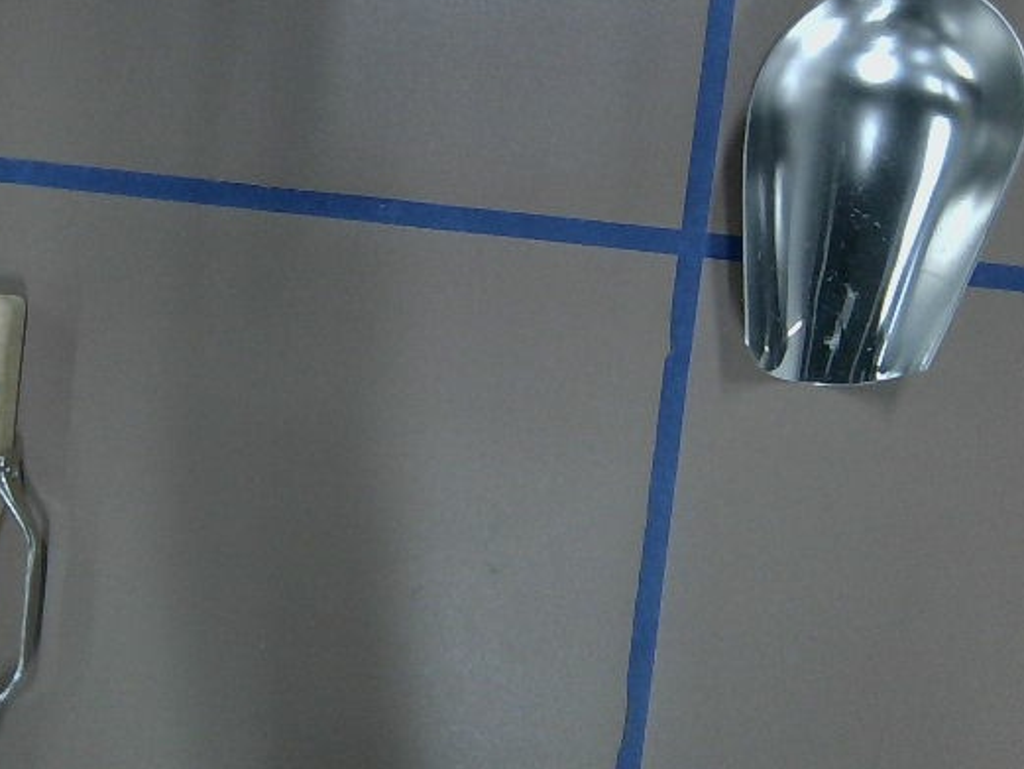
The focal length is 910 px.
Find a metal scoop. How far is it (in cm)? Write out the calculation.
Location: (873, 176)
Opposite edges: (760, 76), (1011, 178)
Apparent size = sqrt((1011 - 760)^2 + (178 - 76)^2) = 271 px
Physical size ≈ 9.2 cm
Distance from the camera = focal length * physical size / apparent size = 910 * 9.2 / 271 = 30.9 cm
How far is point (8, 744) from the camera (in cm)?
36.4
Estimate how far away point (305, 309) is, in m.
0.36
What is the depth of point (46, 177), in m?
0.36
